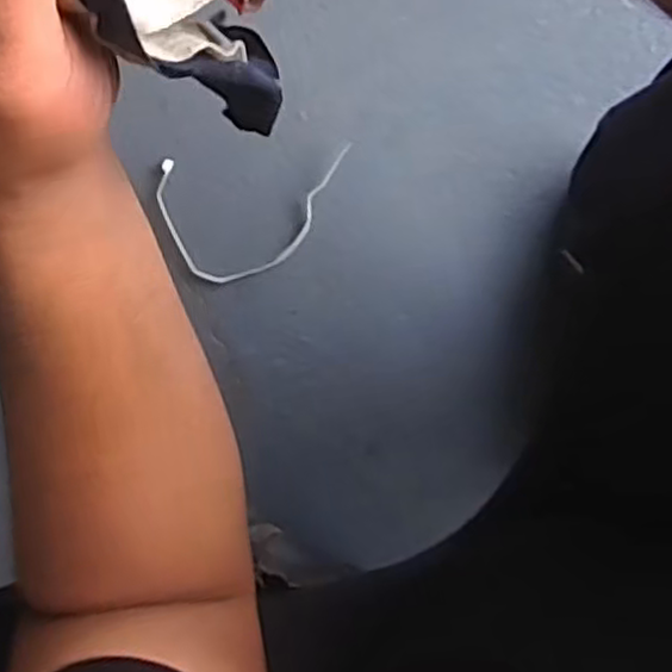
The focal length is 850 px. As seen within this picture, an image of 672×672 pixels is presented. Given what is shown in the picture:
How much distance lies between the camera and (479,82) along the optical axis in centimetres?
70.1

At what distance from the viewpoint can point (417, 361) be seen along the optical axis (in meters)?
0.75

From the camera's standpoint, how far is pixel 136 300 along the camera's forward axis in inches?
11.16

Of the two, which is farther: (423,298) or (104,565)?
(423,298)

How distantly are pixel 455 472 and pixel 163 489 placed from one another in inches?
18.65

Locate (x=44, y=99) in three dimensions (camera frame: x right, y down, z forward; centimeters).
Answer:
(-6.6, -5.4, 18.2)

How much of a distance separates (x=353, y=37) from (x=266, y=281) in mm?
216

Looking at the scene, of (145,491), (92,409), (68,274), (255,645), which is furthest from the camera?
(255,645)

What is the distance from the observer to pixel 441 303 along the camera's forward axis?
0.74 metres

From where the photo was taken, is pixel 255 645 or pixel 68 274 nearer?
pixel 68 274

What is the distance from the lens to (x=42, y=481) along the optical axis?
12.52 inches

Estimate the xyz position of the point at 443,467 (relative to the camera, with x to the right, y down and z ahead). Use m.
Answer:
(0.091, 0.111, 0.771)

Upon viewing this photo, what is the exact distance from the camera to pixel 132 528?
0.34 metres

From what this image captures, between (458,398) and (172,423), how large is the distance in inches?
18.42

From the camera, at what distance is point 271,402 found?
737 millimetres

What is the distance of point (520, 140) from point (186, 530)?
48.3 cm

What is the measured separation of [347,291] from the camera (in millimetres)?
733

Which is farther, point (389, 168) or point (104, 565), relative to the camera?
point (389, 168)

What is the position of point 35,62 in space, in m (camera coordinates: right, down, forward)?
(-0.066, -0.059, 0.174)

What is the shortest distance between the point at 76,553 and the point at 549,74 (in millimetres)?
549

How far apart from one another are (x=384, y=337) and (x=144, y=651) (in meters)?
0.45

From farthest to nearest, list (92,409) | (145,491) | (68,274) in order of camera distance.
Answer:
(145,491) > (92,409) > (68,274)

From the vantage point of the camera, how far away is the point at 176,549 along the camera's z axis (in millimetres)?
351
